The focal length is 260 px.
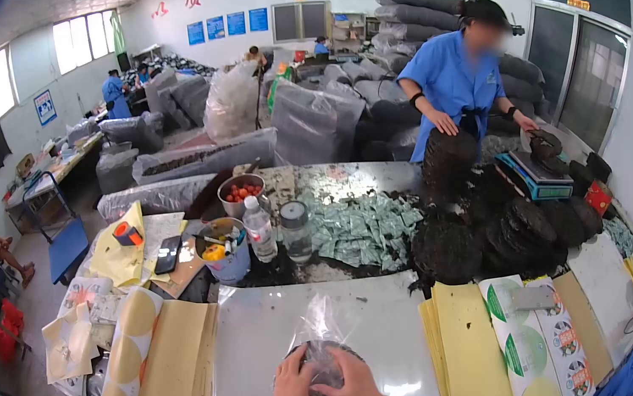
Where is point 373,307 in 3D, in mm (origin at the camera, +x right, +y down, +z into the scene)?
(143, 270, 599)

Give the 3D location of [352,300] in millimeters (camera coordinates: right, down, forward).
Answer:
(89, 258, 616)

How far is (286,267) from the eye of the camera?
704 millimetres

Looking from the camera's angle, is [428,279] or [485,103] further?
[485,103]

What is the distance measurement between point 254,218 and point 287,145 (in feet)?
4.31

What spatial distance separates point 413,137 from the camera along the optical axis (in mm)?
1692

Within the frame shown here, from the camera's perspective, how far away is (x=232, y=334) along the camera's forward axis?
0.54 meters

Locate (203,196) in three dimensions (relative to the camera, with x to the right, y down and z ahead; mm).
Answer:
(-388, -14, 840)

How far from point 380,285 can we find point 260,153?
71.2 cm

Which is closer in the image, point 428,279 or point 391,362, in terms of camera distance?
point 391,362

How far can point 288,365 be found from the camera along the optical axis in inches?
16.00

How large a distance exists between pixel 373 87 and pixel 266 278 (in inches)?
69.90

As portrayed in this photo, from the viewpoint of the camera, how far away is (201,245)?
2.103 feet

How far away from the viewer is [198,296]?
628 mm

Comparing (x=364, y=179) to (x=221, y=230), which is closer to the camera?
(x=221, y=230)

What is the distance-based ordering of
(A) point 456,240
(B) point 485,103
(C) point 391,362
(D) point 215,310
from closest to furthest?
(C) point 391,362, (D) point 215,310, (A) point 456,240, (B) point 485,103

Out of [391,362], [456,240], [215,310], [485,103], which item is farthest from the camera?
[485,103]

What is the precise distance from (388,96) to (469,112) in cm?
79.5

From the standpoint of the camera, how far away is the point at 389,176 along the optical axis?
1047mm

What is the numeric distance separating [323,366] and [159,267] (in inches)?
22.27

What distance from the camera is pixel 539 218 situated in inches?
23.38

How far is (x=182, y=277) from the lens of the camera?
0.65 metres

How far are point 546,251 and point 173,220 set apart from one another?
1264 millimetres
